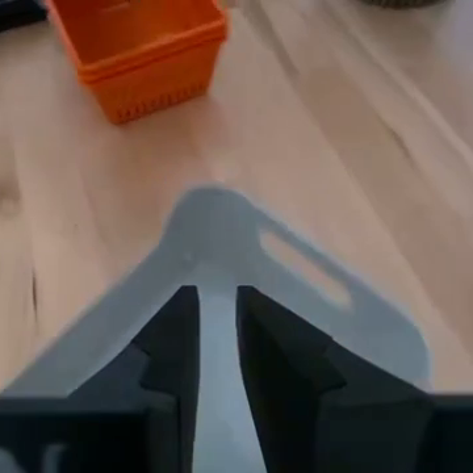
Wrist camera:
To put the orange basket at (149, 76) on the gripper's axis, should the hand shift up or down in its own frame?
Up.
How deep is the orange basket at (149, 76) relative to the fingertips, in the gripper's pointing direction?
~0.239 meters.
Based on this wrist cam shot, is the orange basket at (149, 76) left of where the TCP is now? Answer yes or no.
Yes.
